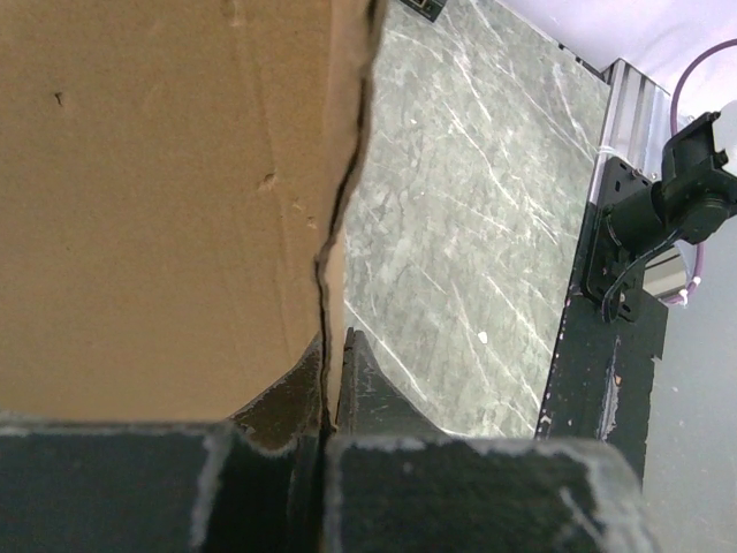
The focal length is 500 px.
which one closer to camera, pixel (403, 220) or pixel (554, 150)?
pixel (403, 220)

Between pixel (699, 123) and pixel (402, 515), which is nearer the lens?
pixel (402, 515)

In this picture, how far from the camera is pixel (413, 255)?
~43.1 cm

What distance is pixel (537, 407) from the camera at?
~42.7 cm

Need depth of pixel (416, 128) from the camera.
~48.5 cm

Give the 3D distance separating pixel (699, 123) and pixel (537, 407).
~28.8 cm

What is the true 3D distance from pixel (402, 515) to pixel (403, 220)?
~41.6 cm

